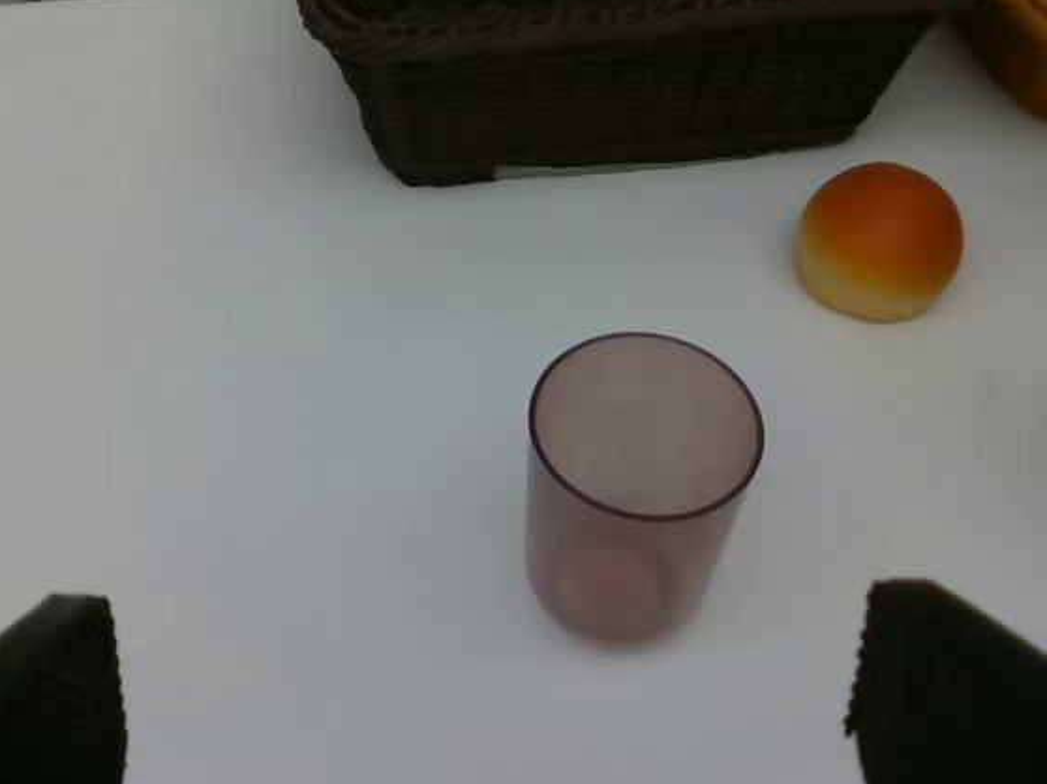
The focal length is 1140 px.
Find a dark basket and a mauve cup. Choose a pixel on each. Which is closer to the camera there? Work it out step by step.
Dark basket: at (556, 29), depth ≈ 45.2 cm
Mauve cup: at (644, 424), depth ≈ 38.2 cm
Compare the depths: 38.2 < 45.2
Closer to the camera: mauve cup
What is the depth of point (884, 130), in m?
0.564
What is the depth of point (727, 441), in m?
0.355
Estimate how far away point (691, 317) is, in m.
0.486
